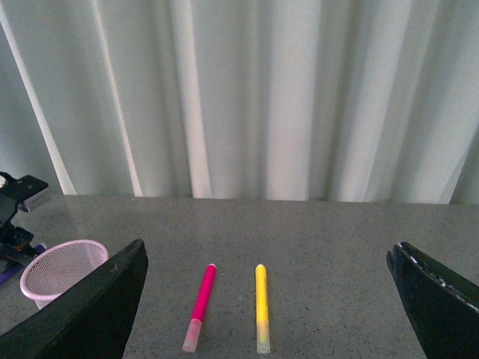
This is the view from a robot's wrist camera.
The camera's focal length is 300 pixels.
[request] How far left/right must the TCP travel to sit in line with the cup?
A) right by 8.5 inches
B) left by 8.5 inches
[reply] B
[request] Quick check: fingertips to the cup, along the approach axis, how far?
A) 4.2 inches
B) 17.0 inches
C) 6.7 inches
D) 10.7 inches
[reply] C
